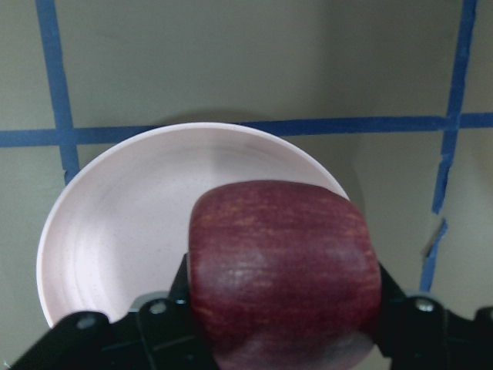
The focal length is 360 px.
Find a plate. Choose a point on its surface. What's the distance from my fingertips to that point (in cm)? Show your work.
Where the fingertips would meet: pixel (278, 271), depth: about 15.9 cm
Plate: pixel (113, 243), depth: about 22.8 cm
Ahead = object depth - fingertip depth = 22.8 - 15.9 = 6.9 cm
Right of the fingertips: about -9.9 cm
Down from the fingertips: about -0.1 cm
Total distance = sqrt(ahead^2 + right^2 + down^2) = sqrt(6.9^2 + (-9.9)^2 + (-0.1)^2) = 12.1 cm
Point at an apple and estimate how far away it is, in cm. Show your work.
Pixel: (285, 270)
Opposite edges: (189, 275), (380, 275)
Apparent span = 380 - 189 = 191 px
Physical span: about 6.5 cm
Distance = focal length * physical span / apparent span = 360 * 6.5 / 191 = 12.3 cm
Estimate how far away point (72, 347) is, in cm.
9.1
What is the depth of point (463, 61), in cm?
22.1
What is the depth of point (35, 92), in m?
0.203
